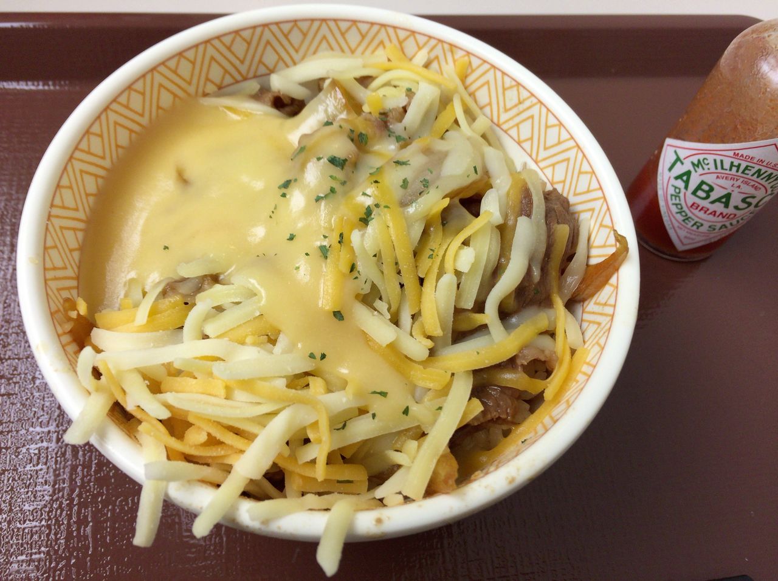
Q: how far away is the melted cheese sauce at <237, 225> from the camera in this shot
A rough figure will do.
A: 17cm
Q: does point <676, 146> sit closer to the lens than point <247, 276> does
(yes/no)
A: no
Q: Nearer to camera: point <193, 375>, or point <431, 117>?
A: point <193, 375>
